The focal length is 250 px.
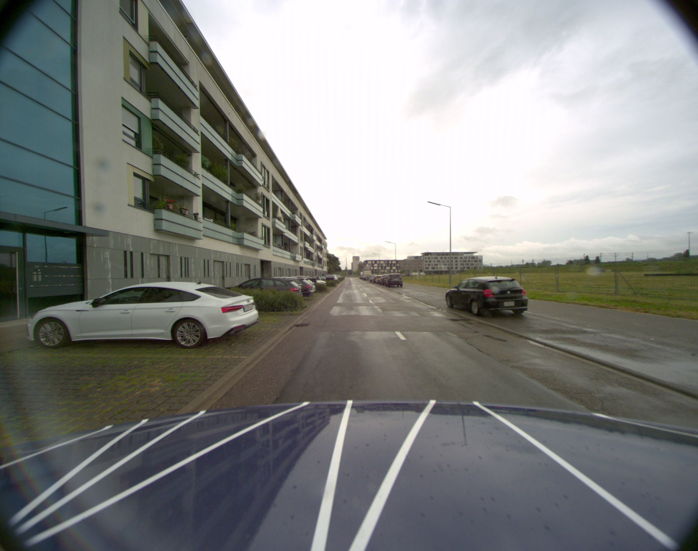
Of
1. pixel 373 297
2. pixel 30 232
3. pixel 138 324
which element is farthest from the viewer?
pixel 373 297

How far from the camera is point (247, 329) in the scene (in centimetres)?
583

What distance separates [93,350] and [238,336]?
3.39 m

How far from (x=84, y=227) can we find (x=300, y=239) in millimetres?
40612

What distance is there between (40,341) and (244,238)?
59.5 ft

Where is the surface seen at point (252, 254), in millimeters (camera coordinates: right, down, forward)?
(-9999, -2444, 25102)

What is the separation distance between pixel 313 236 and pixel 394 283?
4074 centimetres

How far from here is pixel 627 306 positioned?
10.2m

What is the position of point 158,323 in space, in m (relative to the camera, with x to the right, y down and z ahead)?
(-4.00, 0.94, 5.10)

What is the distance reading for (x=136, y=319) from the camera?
16.8ft

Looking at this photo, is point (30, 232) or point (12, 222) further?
point (30, 232)

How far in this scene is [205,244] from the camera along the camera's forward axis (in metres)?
16.9

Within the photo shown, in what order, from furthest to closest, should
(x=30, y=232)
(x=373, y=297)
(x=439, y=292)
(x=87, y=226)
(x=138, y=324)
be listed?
(x=439, y=292) > (x=373, y=297) > (x=87, y=226) > (x=30, y=232) > (x=138, y=324)

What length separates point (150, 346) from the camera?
514cm

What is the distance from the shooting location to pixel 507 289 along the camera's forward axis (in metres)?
8.99

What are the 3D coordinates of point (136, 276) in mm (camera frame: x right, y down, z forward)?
(-9940, -59, 11389)

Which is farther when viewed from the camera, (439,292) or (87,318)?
(439,292)

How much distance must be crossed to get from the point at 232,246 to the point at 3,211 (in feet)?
45.0

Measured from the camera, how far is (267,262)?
31.4 metres

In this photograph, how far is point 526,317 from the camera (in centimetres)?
893

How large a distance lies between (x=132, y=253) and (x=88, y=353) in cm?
778

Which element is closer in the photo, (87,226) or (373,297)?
(87,226)

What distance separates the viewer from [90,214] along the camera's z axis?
372 inches
